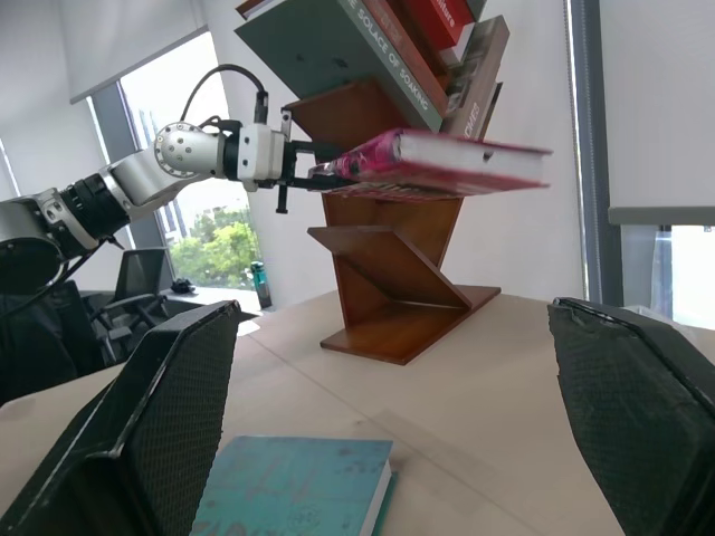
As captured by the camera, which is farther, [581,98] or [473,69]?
[581,98]

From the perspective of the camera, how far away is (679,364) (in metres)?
0.066

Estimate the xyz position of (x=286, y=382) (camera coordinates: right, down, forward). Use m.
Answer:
(-0.086, 0.152, 0.582)

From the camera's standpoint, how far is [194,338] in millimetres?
77

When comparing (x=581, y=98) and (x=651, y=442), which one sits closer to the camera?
(x=651, y=442)

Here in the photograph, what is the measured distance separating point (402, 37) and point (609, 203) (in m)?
0.521

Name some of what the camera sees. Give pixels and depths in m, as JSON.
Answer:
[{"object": "wooden bookshelf", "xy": [391, 300], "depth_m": 0.776}, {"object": "book", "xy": [447, 163], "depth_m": 0.298}]

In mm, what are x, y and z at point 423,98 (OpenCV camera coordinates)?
(89, -209, 545)

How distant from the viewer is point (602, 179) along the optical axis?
78.6 centimetres

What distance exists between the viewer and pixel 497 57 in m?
0.633

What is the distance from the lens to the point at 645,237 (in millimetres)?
810

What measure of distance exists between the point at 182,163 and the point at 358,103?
0.733ft

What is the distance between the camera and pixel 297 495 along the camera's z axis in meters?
0.331

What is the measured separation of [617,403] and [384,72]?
1.579ft

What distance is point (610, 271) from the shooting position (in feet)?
2.633

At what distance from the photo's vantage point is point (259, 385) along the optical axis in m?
0.586

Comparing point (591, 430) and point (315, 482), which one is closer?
point (591, 430)

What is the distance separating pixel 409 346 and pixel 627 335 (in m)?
0.530
